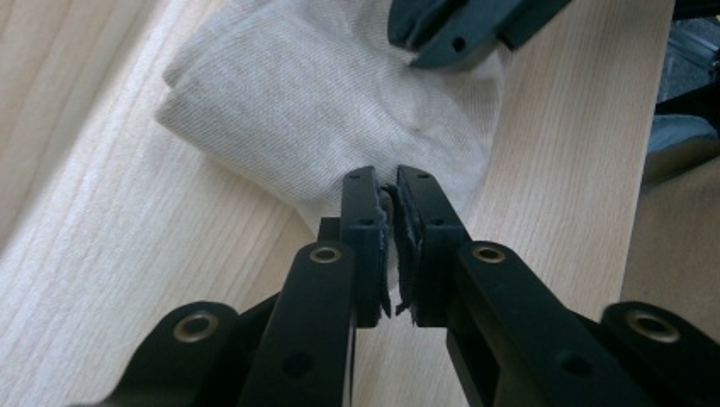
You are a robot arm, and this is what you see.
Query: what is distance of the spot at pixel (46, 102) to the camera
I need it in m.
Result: About 0.114 m from the camera.
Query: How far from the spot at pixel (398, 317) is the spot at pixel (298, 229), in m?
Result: ~0.045 m
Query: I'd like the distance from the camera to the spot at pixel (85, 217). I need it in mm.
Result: The spot at pixel (85, 217) sits about 111 mm away.
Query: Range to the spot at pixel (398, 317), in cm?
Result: It's roughly 12.4 cm from the lens.
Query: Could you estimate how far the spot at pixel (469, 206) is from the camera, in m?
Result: It's 0.136 m away.
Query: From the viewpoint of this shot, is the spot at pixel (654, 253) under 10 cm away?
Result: No.
